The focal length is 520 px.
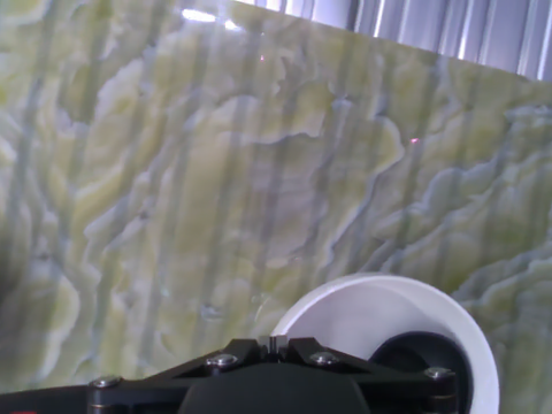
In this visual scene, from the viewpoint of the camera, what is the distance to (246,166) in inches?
17.16

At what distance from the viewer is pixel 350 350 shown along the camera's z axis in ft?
1.46

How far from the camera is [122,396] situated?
0.12 m

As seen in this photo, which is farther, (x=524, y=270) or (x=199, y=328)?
(x=524, y=270)

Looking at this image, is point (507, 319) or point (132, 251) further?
point (507, 319)

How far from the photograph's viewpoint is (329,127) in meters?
0.45

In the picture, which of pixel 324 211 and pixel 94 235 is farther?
pixel 324 211

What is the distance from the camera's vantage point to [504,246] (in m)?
0.47

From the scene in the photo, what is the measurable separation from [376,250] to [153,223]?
192 mm

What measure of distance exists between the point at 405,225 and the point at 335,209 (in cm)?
6.5

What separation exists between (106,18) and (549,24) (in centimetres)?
38.9

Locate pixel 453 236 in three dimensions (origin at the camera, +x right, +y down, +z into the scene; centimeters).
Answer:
(15.9, 2.6, 46.5)

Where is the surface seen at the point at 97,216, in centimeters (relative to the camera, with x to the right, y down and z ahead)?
(-14.3, 0.8, 42.0)

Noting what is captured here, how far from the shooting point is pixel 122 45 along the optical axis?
0.42 metres

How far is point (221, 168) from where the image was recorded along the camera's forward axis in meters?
0.43

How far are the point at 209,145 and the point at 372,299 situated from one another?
0.19 m

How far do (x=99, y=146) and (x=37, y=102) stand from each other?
0.186 feet

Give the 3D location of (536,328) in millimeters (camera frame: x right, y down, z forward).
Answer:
(240, 112, 479)

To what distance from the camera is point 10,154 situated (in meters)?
0.41

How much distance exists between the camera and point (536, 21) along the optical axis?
0.47 metres

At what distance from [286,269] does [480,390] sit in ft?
0.58
